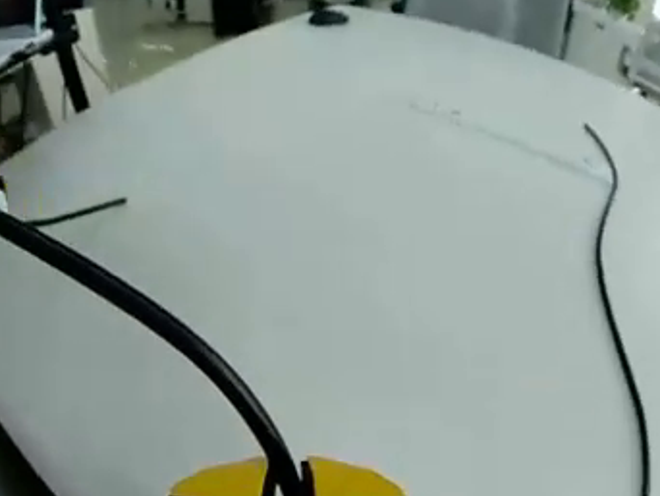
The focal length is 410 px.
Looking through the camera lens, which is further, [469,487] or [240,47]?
[240,47]

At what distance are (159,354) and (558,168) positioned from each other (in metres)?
0.489

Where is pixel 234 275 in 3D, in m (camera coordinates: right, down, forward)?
(-0.075, 0.021, 0.314)

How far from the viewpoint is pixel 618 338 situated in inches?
10.78

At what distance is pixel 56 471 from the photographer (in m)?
0.186

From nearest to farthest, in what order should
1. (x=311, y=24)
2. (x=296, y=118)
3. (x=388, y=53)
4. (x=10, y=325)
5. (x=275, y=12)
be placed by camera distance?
1. (x=10, y=325)
2. (x=296, y=118)
3. (x=388, y=53)
4. (x=311, y=24)
5. (x=275, y=12)

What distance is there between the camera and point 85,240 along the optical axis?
33.7 cm

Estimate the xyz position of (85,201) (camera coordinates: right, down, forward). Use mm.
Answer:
(-260, -52, 381)

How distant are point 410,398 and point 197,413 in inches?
5.29

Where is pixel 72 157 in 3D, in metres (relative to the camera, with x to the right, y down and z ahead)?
(-0.331, -0.123, 0.446)

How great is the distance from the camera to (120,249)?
1.081 feet

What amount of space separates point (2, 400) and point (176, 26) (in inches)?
178.40

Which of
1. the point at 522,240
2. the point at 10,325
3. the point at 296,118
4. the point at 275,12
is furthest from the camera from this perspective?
the point at 275,12

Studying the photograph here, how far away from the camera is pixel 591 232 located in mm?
373

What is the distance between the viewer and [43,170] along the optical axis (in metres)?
0.427

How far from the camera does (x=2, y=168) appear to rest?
1.437 ft

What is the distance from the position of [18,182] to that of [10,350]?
280mm

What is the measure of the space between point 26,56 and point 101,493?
1.860 ft

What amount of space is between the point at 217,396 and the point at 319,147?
30.7 centimetres

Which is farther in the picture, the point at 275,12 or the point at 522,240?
the point at 275,12

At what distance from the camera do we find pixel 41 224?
352 mm

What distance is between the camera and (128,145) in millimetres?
462

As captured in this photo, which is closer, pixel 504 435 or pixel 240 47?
pixel 504 435
